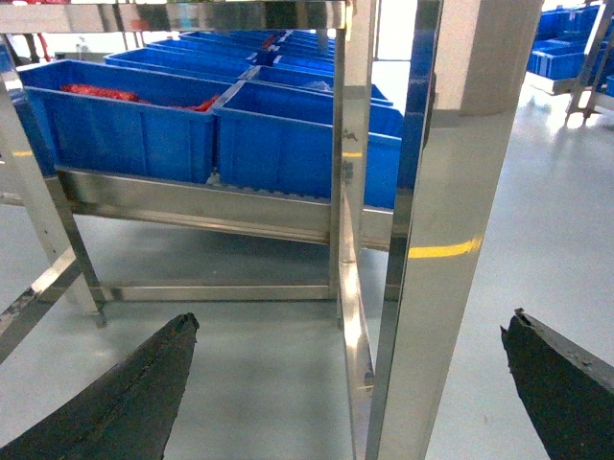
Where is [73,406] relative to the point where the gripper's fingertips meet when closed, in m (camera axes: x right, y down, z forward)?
(-0.054, 0.009, -0.031)

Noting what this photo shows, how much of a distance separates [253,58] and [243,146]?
1.051 metres

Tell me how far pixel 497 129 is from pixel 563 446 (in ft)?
0.406

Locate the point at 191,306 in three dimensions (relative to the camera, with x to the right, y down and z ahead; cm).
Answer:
(-31.0, 17.4, 96.0)

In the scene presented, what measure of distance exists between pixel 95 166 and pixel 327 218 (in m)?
0.540

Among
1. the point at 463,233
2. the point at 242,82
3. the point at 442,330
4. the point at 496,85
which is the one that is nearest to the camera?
the point at 496,85

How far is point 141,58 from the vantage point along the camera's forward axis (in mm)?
1369

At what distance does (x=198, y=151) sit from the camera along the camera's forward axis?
0.834 meters

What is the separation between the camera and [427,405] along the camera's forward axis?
10.09 inches

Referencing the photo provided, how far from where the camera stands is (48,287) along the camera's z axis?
711 millimetres

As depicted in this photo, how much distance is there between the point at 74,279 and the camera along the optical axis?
777 mm

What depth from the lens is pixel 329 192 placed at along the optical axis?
2.975 feet

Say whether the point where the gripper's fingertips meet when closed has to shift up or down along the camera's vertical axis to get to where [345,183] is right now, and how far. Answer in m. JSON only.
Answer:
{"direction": "up", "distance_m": 0.124}

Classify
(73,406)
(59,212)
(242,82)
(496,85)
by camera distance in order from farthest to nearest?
(242,82)
(59,212)
(496,85)
(73,406)

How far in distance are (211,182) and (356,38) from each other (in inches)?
17.88

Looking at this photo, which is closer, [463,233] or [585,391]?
[585,391]

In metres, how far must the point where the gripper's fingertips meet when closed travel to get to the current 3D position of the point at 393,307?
0.127

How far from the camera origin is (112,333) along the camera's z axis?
34.47 inches

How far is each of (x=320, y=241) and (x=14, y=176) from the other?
2.104 feet

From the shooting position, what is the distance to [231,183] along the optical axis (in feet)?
2.900

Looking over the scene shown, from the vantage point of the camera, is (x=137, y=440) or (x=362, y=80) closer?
(x=137, y=440)

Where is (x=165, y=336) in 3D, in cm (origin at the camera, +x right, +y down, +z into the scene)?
(-3.5, 2.3, 8.9)

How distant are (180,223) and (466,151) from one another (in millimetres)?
804

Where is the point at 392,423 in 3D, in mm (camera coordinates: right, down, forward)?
(56, 132, 270)

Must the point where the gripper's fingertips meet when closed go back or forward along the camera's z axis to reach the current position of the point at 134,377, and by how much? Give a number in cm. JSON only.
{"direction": "back", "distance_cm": 2.5}

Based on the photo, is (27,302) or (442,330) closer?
(442,330)

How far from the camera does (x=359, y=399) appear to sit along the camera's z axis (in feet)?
1.718
